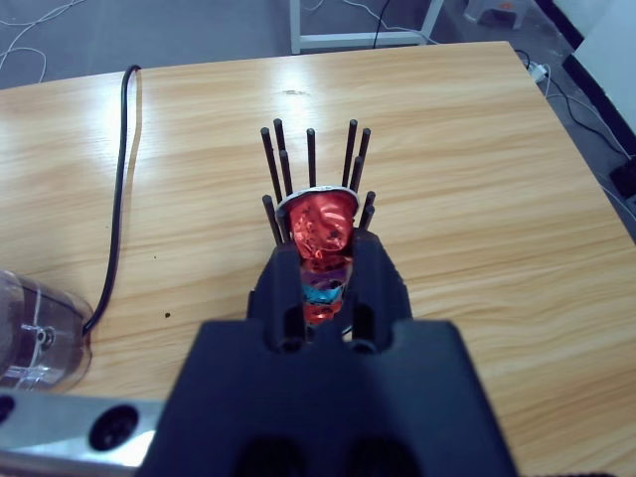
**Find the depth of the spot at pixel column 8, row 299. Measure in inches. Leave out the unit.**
7.6

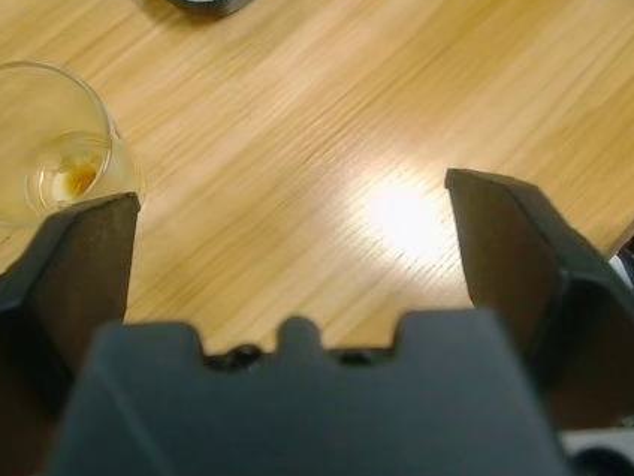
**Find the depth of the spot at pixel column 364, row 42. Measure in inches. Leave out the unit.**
11.7

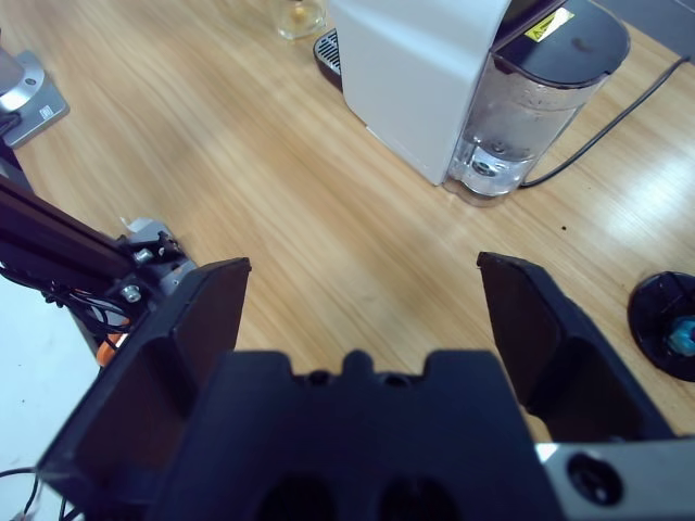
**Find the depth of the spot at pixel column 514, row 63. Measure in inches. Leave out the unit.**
8.7

